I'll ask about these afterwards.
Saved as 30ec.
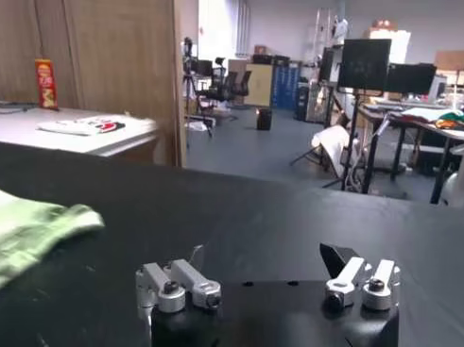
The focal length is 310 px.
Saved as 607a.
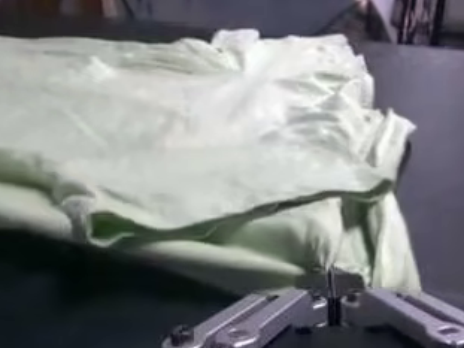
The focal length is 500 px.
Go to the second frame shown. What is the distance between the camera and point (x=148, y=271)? 26 cm.
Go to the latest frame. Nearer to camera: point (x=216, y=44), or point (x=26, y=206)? Point (x=26, y=206).
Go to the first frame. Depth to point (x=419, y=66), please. 337 cm.
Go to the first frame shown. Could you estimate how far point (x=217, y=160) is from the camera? 345 cm.
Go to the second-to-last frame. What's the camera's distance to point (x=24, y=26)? 177 cm.
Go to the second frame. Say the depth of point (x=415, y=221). 29 cm.
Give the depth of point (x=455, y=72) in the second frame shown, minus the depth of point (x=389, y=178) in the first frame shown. -260 cm.
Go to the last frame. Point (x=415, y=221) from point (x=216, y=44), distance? 34 cm.
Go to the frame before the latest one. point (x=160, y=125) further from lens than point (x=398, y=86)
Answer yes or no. No.
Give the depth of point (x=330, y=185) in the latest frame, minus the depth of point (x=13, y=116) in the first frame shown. -95 cm.
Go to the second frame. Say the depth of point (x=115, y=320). 24 cm.
